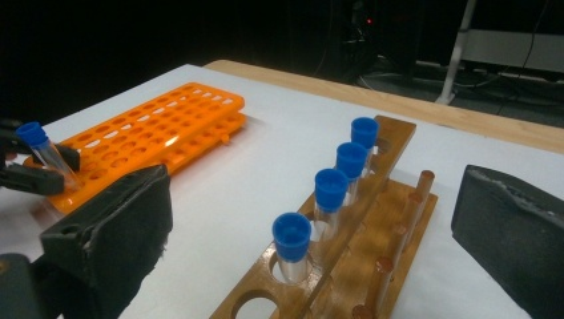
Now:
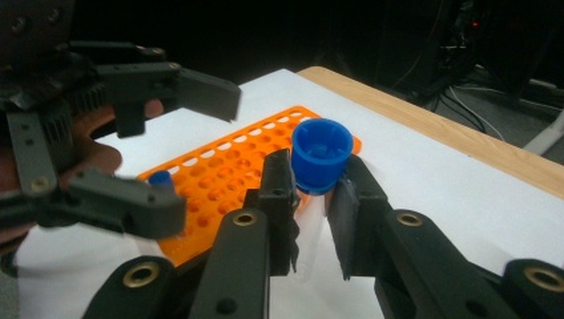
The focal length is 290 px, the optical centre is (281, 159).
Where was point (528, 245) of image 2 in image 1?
hidden
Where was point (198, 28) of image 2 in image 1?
[106, 46]
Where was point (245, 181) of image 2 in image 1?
[141, 140]
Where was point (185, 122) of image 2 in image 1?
[90, 119]
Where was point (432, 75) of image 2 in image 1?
[341, 67]
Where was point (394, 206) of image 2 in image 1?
[280, 144]
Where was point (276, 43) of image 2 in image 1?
[191, 55]
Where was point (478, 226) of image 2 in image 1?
hidden
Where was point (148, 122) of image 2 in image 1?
[50, 125]
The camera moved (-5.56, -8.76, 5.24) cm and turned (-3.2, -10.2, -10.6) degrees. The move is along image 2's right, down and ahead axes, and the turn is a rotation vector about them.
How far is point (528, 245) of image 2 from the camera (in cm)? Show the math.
In image 1: hidden, so can't triangulate
Depth ≈ 28.1 cm
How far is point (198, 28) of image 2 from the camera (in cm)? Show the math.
In image 1: (106, 46)
Lens distortion: small
With the camera's turn undone = (106, 46) rotated by (3.2, 10.2, 10.6) degrees = (190, 12)
Disparity in y = 12 − 28 = -16 px
Pixels from centre = 12 − 159 = -147 px
Depth = (focal length × move down − pixels from centre × move ahead) ÷ disparity = (290 × (-8.76) − (-147) × 5.24) ÷ (-16) = (-2540.4 − (-770.28)) ÷ (-16) = -1770.12 ÷ (-16) = 110.6 cm
